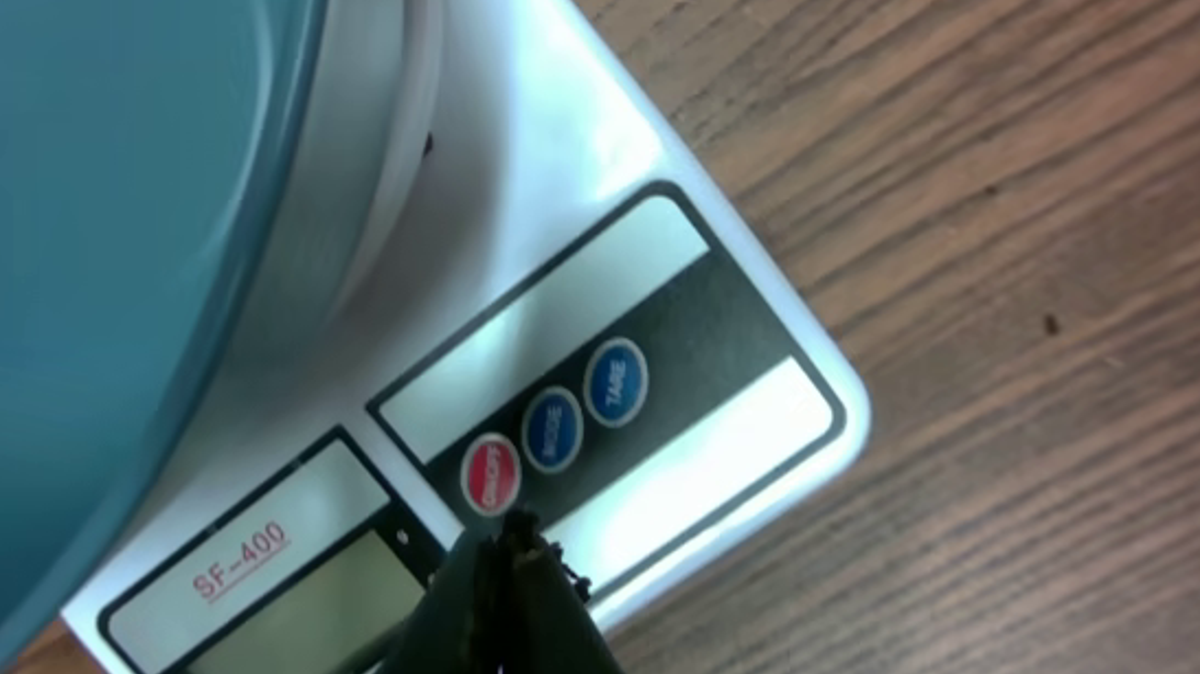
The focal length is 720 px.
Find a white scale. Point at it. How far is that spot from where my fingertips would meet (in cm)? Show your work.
Where the fingertips would meet: at (504, 567), depth: about 9.5 cm
White scale: at (580, 365), depth: about 12.6 cm
Ahead = object depth - fingertip depth = 12.6 - 9.5 = 3.1 cm
Right of the fingertips: about 1.3 cm
Down from the fingertips: about -2.5 cm
Total distance = sqrt(ahead^2 + right^2 + down^2) = sqrt(3.1^2 + 1.3^2 + (-2.5)^2) = 4.2 cm
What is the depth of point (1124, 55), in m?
0.128
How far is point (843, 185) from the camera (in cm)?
13.6
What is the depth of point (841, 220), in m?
0.137
